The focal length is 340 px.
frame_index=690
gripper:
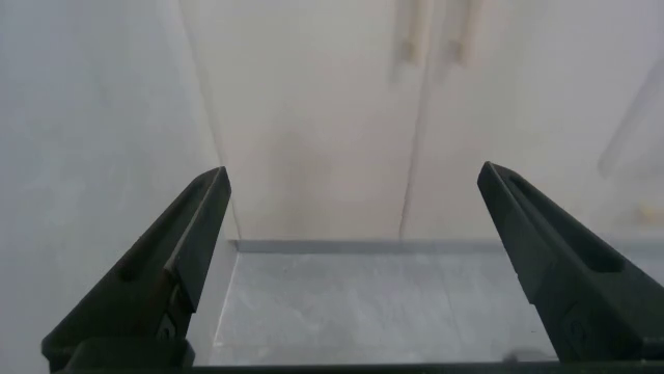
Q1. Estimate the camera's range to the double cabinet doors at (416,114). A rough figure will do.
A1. 62 centimetres

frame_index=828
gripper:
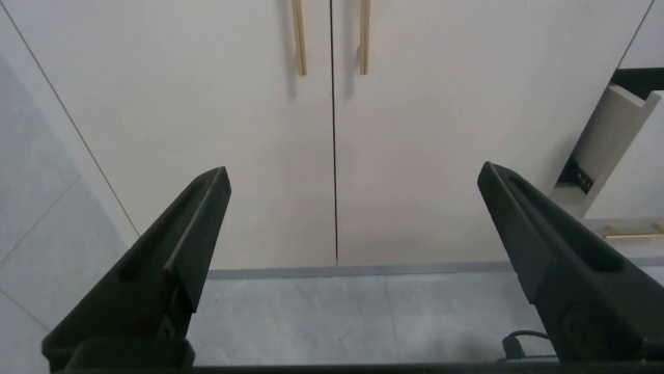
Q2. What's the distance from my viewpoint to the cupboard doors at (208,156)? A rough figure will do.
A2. 52 centimetres

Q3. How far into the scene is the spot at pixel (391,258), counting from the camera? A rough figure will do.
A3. 71 centimetres

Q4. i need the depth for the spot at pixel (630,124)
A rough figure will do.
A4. 46 centimetres

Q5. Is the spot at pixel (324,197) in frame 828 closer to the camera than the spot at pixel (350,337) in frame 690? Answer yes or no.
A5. yes

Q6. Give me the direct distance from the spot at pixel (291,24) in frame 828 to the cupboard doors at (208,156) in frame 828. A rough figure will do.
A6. 24 centimetres

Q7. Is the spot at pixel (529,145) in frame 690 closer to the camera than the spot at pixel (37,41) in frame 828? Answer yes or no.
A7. no

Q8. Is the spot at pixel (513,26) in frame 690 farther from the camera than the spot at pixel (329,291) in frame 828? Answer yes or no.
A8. no

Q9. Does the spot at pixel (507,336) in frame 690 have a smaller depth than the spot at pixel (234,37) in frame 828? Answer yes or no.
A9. no

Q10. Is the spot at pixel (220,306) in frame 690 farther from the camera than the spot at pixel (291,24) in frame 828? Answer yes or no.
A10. yes

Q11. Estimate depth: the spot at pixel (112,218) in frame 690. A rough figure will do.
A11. 43 centimetres

